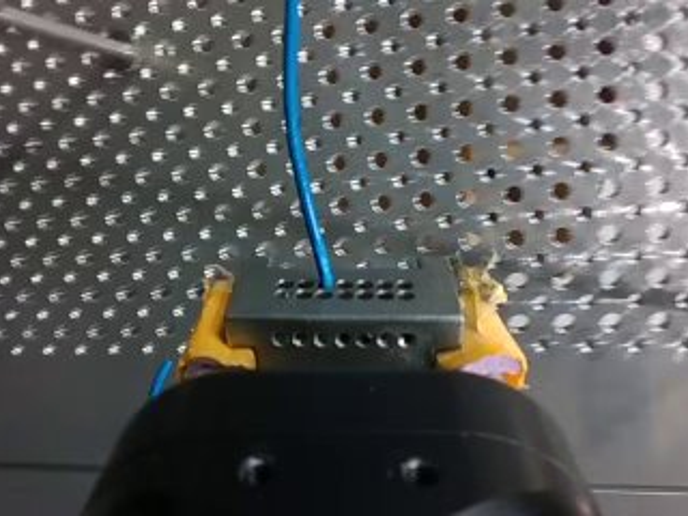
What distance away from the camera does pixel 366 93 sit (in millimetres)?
315

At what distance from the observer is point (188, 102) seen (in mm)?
339

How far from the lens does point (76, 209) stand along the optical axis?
361 millimetres

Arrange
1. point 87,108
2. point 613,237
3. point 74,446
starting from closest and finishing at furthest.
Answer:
point 613,237 < point 87,108 < point 74,446

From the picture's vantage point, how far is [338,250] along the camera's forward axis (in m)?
0.330

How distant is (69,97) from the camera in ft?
1.158

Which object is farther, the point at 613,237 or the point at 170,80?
the point at 170,80

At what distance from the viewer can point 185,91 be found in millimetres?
338

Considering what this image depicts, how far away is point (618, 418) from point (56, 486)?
317 millimetres

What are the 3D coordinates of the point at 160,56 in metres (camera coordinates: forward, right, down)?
(0.339, -0.095, -0.104)

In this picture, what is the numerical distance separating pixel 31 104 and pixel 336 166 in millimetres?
177

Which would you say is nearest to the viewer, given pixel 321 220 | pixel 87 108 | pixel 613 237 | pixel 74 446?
pixel 613 237

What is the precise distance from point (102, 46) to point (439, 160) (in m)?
0.186

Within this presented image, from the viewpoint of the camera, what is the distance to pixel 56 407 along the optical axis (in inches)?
14.86

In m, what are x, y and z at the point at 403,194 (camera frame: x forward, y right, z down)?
(0.318, 0.029, -0.031)

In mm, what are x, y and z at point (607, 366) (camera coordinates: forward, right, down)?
(307, 125, 52)

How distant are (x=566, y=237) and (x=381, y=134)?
0.101m

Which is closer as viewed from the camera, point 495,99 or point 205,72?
point 495,99

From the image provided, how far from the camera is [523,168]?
305mm

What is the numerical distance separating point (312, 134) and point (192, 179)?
0.071 m

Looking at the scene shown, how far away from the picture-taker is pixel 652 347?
11.88 inches

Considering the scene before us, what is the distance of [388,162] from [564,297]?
10.7cm

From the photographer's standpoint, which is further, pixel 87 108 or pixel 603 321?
pixel 87 108
